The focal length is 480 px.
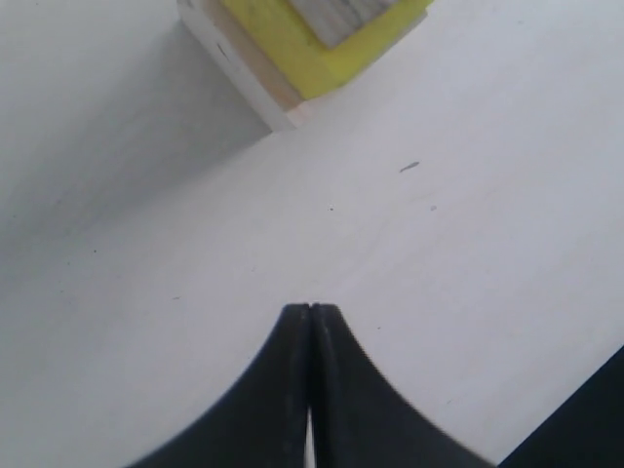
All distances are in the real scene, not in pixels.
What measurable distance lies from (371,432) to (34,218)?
0.256 m

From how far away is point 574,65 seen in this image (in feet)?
1.061

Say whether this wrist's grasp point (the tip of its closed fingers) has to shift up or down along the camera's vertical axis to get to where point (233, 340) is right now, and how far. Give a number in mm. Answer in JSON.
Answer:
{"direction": "down", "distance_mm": 47}

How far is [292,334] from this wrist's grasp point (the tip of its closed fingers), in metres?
0.023

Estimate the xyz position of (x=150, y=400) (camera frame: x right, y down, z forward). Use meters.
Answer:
(-0.096, 0.113, 0.291)

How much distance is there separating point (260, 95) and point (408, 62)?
0.387ft

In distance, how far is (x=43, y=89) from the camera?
0.849ft

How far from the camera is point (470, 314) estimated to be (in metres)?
0.331

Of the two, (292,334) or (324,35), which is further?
(324,35)

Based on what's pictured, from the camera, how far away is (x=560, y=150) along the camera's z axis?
329mm

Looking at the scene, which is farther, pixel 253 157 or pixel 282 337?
pixel 253 157

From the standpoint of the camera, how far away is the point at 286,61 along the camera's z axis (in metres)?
0.181

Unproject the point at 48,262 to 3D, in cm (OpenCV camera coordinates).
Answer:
(-14.6, 2.8, 27.0)

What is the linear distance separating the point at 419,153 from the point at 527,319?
0.144 meters

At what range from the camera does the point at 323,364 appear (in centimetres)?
8.9

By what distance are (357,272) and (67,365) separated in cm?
17.9

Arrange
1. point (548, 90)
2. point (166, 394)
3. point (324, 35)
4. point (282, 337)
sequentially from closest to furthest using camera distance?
point (282, 337)
point (324, 35)
point (166, 394)
point (548, 90)

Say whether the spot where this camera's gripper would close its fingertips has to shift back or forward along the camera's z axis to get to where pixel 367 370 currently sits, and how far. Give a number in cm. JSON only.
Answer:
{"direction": "back", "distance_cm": 3.4}

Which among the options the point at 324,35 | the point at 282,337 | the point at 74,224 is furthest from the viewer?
the point at 74,224

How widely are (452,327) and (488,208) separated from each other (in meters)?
0.085

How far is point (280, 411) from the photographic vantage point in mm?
72

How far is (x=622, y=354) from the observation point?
361 mm

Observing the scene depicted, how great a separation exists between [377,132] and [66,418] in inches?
9.90

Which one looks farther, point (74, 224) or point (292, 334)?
point (74, 224)

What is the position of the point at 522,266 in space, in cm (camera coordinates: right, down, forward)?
(14.7, 3.8, 33.5)

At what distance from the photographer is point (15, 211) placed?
0.263 m

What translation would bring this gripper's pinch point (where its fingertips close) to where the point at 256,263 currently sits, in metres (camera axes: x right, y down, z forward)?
(-0.034, 0.000, 0.175)
